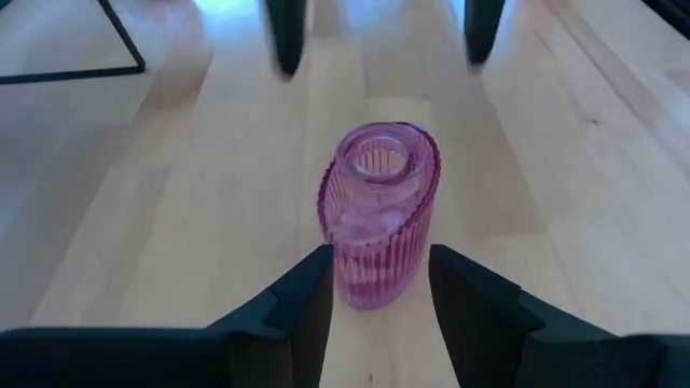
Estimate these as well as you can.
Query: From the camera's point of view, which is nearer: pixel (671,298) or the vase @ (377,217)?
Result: the vase @ (377,217)
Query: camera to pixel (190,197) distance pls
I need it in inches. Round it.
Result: 9 in
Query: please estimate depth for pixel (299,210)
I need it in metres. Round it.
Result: 0.21 m
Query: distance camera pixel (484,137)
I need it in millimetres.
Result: 241 mm
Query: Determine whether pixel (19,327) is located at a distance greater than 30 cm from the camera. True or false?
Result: false
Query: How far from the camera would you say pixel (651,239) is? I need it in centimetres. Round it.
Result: 19 cm
